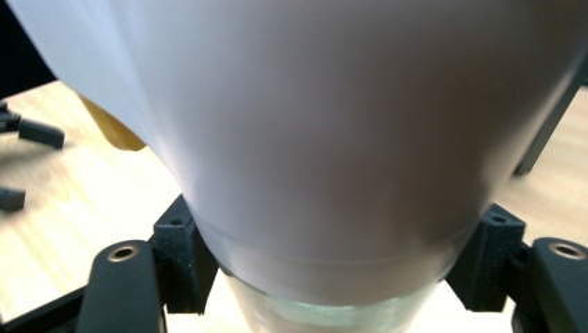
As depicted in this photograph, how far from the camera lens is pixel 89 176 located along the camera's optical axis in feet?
0.845

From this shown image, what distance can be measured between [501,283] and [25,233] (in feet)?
0.910

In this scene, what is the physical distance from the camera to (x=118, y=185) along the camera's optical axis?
0.247 meters

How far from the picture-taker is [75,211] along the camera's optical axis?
0.740ft

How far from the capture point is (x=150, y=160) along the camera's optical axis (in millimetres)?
274

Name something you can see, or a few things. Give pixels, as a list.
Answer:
- lid (312, 139)

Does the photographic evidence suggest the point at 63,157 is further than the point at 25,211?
Yes

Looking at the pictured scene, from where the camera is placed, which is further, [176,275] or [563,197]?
[563,197]

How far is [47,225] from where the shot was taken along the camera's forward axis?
216 millimetres

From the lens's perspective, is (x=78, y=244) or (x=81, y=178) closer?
(x=78, y=244)

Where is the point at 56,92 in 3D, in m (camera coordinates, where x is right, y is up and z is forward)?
(-0.321, 0.100, 0.404)

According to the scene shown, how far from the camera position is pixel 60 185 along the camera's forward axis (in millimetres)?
251

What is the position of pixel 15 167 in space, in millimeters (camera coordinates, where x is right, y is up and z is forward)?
(-257, -1, 277)

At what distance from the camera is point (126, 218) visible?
21.9cm

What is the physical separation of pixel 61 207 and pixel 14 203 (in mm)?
38

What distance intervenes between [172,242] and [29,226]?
22.1cm

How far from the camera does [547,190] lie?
0.768ft
